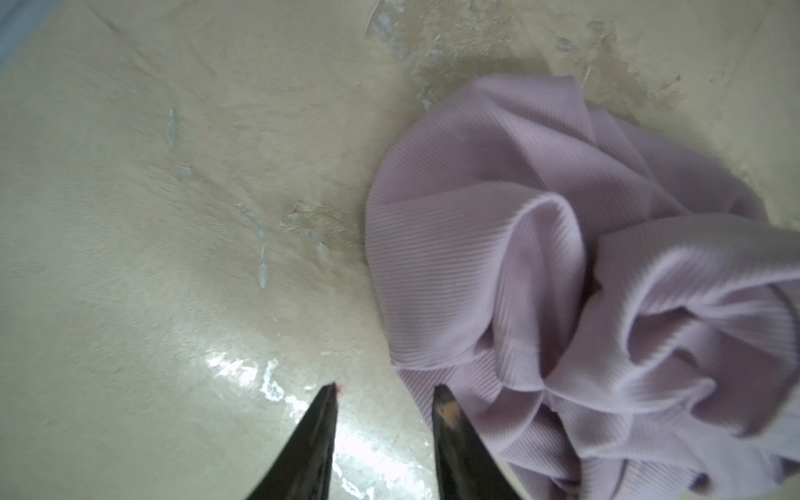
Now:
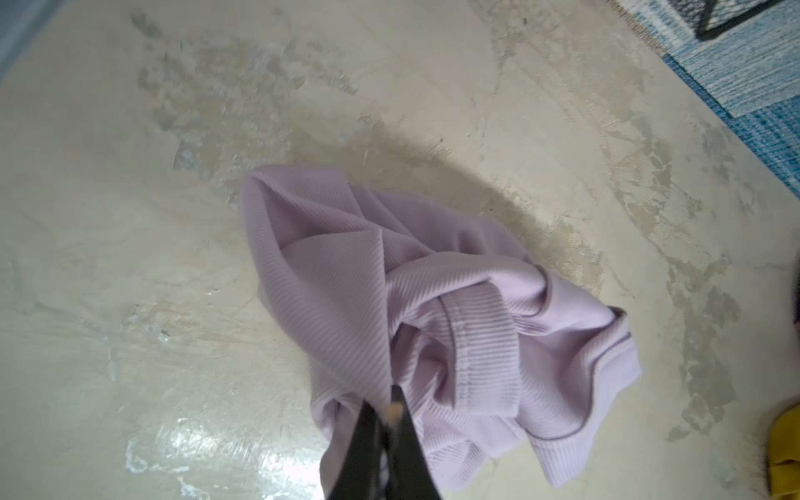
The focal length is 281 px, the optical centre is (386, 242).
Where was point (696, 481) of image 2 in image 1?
out of view
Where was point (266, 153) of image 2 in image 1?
[473, 42]
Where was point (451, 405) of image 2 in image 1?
moved
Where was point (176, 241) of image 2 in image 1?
[354, 131]
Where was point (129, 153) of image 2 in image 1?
out of view
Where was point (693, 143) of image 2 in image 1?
out of view
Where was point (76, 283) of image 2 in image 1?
[238, 156]
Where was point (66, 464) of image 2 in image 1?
[201, 370]
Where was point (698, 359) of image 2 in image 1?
out of view
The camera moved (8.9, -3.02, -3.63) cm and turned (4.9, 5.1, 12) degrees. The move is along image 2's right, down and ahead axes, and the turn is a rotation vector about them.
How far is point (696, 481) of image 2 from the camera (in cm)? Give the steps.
In image 1: out of view, so can't triangulate
Depth by eye ≈ 28.4 cm
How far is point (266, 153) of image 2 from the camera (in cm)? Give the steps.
In image 1: (473, 42)
Lens distortion: small, but non-square pixels can throw off triangulation
Depth by eye ≈ 18.1 cm
